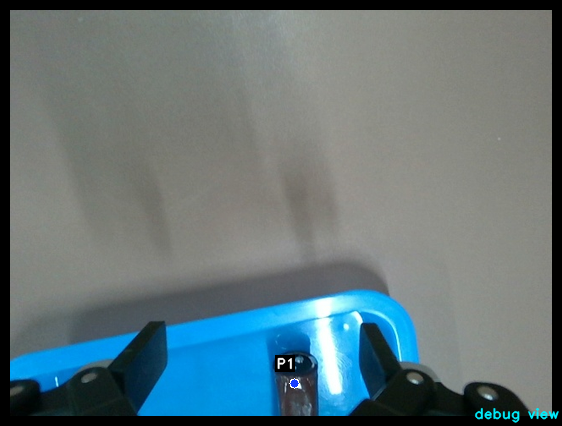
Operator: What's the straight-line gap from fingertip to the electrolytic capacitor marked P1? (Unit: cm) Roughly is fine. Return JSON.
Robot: {"answer_cm": 6}
